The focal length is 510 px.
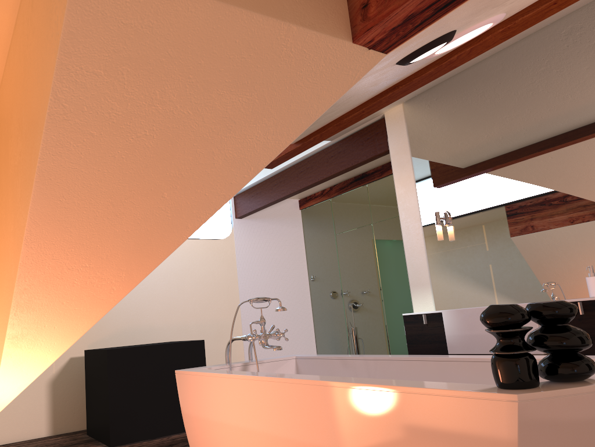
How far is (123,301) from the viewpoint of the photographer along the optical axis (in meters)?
5.50

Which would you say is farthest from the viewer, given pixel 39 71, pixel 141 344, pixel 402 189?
pixel 141 344

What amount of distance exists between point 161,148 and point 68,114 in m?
0.25

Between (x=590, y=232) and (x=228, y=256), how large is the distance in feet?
13.9

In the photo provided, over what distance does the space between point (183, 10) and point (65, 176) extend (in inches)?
20.8

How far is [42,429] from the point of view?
488 centimetres

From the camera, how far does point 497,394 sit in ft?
4.01

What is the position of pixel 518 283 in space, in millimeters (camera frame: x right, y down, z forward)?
(1406, 248, 3283)

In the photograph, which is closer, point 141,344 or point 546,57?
point 546,57

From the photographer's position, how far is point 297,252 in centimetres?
692

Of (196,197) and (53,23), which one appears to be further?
(196,197)

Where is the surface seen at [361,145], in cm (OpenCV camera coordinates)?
(57, -87, 459)

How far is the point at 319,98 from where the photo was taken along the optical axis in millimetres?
1442

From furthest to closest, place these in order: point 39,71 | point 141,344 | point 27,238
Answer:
point 141,344
point 27,238
point 39,71

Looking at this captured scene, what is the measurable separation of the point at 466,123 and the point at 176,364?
311 centimetres

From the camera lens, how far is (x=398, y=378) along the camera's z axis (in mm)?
2436

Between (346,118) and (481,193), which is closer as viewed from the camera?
(346,118)

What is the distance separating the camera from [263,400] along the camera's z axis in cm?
210

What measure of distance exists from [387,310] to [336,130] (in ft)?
9.58

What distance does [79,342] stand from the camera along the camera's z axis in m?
5.18

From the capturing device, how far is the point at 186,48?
1182 millimetres

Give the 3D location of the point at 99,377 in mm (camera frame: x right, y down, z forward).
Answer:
(-1705, 1147, 4438)

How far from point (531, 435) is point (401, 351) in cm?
445
